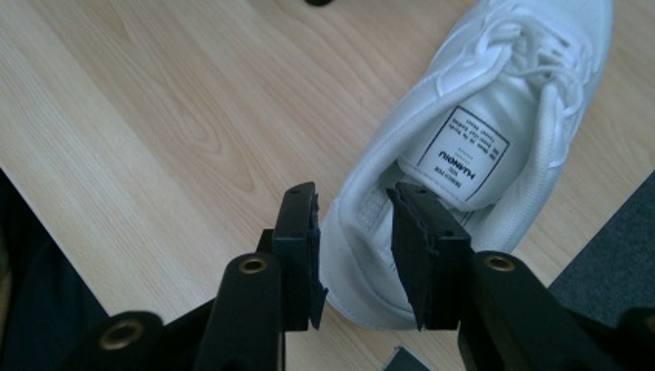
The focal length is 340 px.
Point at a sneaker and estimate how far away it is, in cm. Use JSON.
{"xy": [476, 133], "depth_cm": 17.4}
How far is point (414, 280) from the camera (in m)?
0.084
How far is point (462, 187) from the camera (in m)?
0.175
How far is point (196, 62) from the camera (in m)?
0.250
